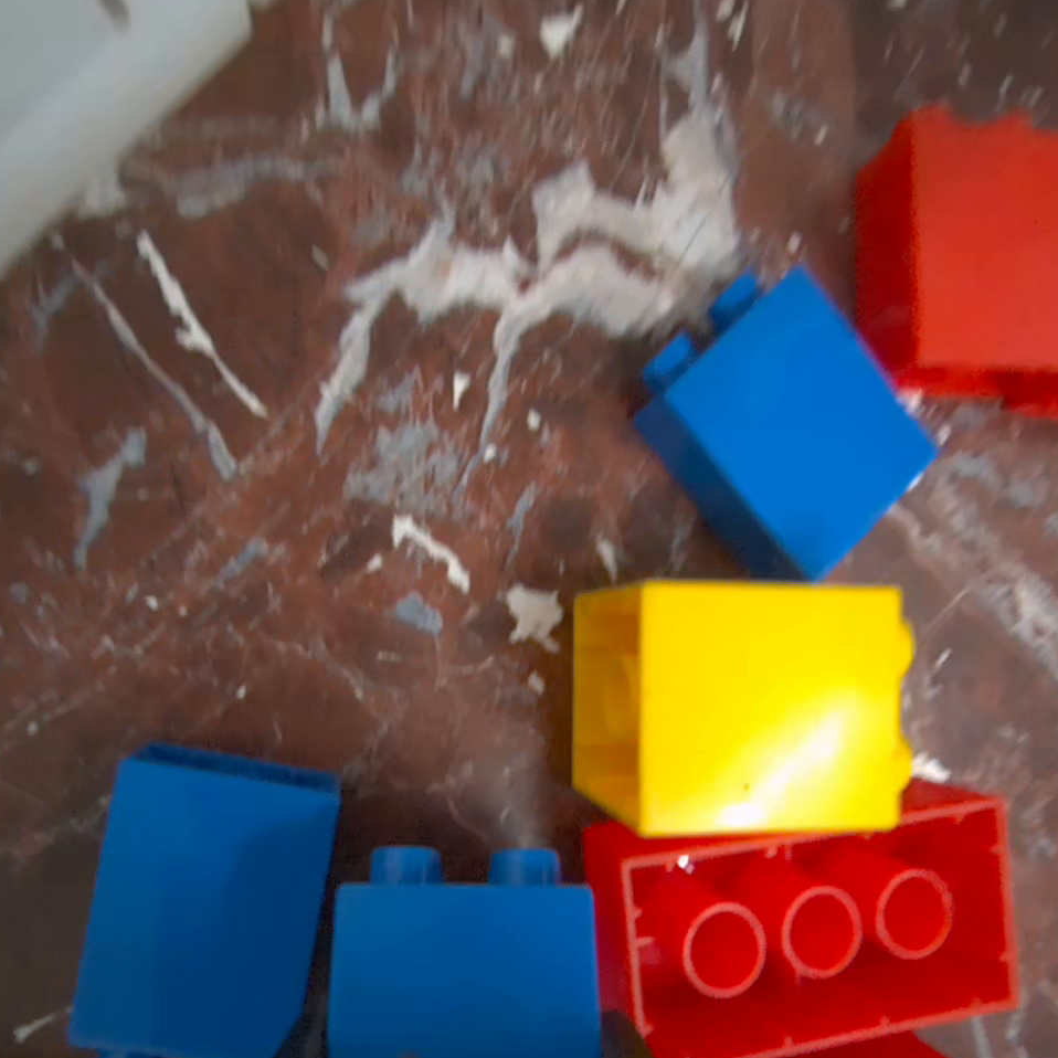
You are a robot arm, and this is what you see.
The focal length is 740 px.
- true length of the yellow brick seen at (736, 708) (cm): 4.7
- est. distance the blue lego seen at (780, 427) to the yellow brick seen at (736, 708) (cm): 4.6
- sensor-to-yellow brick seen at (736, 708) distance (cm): 10.2
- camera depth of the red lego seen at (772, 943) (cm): 11.5
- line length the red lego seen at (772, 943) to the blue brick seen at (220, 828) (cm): 8.5
